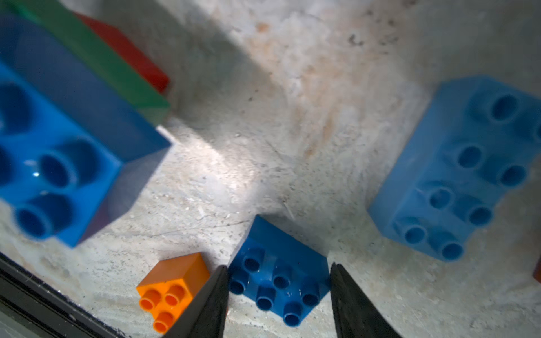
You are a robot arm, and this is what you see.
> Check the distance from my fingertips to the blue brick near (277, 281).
0.005 m
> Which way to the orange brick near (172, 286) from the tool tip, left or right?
left
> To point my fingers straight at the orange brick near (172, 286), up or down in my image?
down
